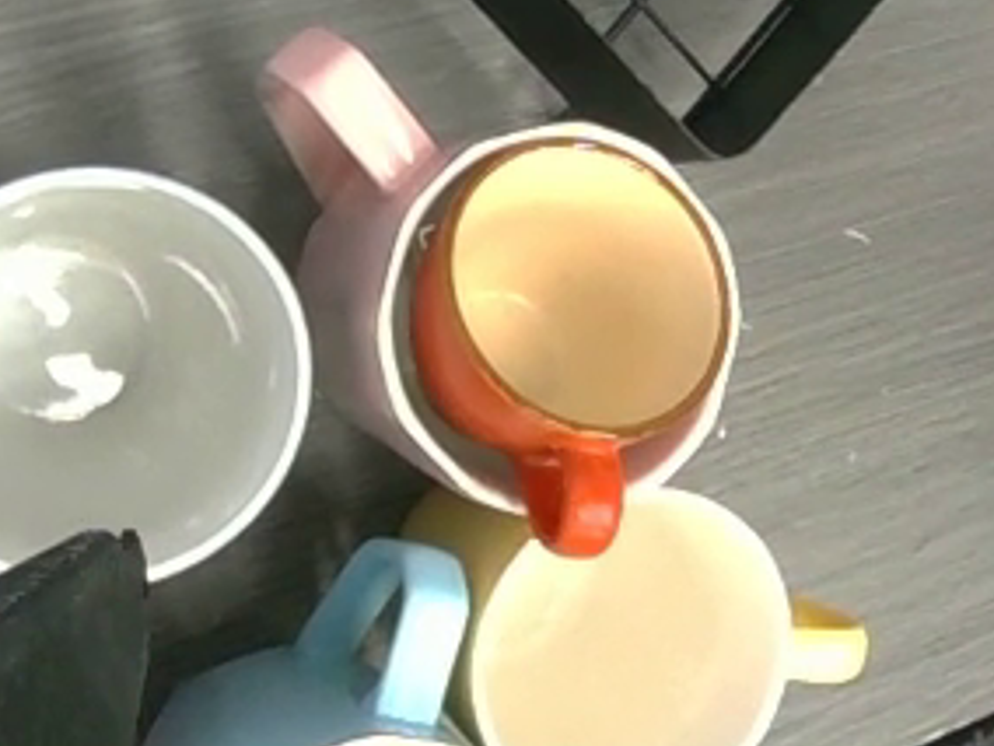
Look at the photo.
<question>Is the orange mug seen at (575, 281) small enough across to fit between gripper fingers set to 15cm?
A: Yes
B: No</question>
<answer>A</answer>
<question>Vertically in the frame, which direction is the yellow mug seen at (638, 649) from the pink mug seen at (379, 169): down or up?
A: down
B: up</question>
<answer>A</answer>
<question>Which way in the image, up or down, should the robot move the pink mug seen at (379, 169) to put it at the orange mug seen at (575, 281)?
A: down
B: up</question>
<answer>A</answer>
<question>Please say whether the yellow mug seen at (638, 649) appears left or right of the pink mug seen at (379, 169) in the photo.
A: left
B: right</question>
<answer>B</answer>
